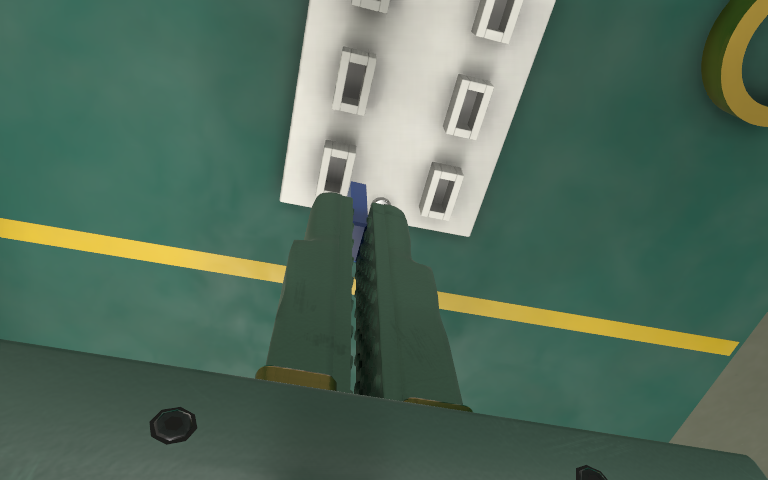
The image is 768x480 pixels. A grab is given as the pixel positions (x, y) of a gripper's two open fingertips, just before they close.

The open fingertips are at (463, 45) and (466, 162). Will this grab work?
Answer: No

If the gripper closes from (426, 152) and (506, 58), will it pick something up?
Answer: No

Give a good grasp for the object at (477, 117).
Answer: [[421, 94], [509, 114]]

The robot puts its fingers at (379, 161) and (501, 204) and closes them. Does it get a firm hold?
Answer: Yes

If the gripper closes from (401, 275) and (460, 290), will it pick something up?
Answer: No

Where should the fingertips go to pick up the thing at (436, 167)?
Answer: [[398, 179], [480, 196]]

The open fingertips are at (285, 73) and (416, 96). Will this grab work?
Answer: Yes

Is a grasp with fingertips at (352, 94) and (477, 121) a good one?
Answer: No

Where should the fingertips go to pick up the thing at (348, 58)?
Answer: [[306, 67], [400, 90]]

